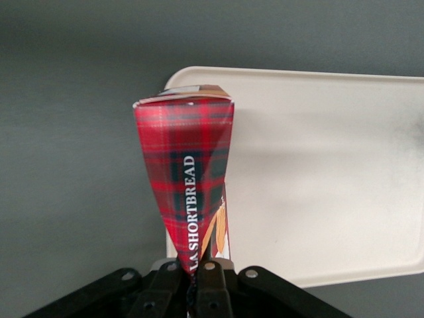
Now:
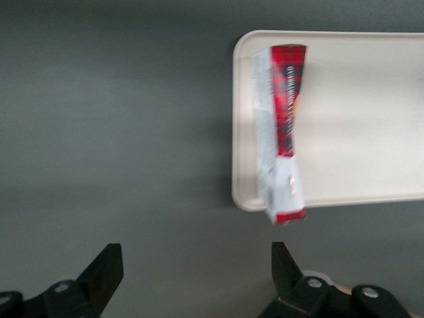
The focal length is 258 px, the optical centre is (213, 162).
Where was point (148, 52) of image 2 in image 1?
[45, 90]
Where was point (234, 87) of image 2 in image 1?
hidden
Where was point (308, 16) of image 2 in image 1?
[259, 51]
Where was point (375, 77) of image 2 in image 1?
[346, 126]
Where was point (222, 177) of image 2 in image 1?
[154, 255]
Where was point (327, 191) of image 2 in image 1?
[296, 269]
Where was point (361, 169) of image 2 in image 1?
[337, 239]
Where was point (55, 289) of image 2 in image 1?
on the gripper
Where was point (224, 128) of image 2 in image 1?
hidden
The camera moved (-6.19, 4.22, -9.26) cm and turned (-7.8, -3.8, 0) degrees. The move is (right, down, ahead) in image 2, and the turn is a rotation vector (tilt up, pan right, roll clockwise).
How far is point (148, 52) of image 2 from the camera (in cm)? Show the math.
In image 1: (45, 90)
Lens distortion: small
With the camera's turn undone = (45, 90) rotated by (7.8, 3.8, 0) degrees = (61, 54)
Parallax in x = 61 - 148 = -87 px
Pixels from centre = 61 - 213 = -152 px
Depth = (focal length * move right - pixels from centre * move ahead) / parallax = (258 * (-6.19) - (-152) * (-9.26)) / (-87) = (-1597.02 - 1407.52) / (-87) = -3004.54 / (-87) = 34.5 cm
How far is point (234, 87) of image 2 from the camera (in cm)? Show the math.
In image 1: hidden, so can't triangulate
Depth by eye ~ 36.7 cm
